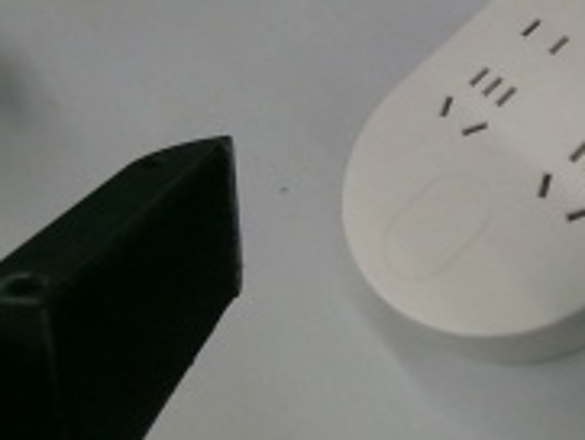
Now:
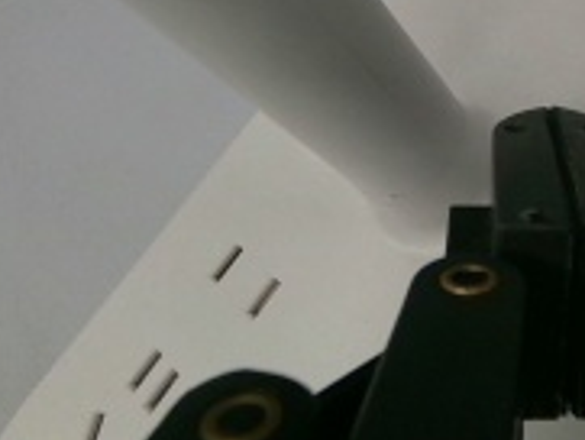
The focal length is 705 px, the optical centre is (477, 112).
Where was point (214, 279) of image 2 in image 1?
[523, 35]
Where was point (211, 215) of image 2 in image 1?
[517, 3]
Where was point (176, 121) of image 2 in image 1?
out of view
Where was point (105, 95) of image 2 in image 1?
out of view
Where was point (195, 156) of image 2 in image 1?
out of view
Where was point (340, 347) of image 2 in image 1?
out of view
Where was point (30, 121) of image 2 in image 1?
out of view
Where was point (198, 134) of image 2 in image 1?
out of view
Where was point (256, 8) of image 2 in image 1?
out of view
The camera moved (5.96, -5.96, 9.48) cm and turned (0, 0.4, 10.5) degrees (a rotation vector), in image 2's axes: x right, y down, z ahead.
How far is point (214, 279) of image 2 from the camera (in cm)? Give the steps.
Same point in image 1: (523, 35)
Lens distortion: small
Corrected for the turn = (523, 35) rotated by (0, -0.4, -10.5) degrees = (503, 28)
Shift in x = 503 - 214 = 289 px
Pixels from centre = 503 - 477 = 26 px
Depth = (focal length * move right - pixels from centre * move ahead) / shift = (705 * 5.96 - 26 * 9.48) / 289 = (4201.8 - 246.48) / 289 = 3955.32 / 289 = 13.7 cm
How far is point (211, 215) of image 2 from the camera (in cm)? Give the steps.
Same point in image 1: (517, 3)
Lens distortion: small
Corrected for the turn = (517, 3) rotated by (0, -0.4, -10.5) degrees = (492, -2)
Shift in x = 492 - 211 = 281 px
Pixels from centre = 492 - 477 = 15 px
Depth = (focal length * move right - pixels from centre * move ahead) / shift = (705 * 5.96 - 15 * 9.48) / 281 = (4201.8 - 142.2) / 281 = 4059.6 / 281 = 14.4 cm
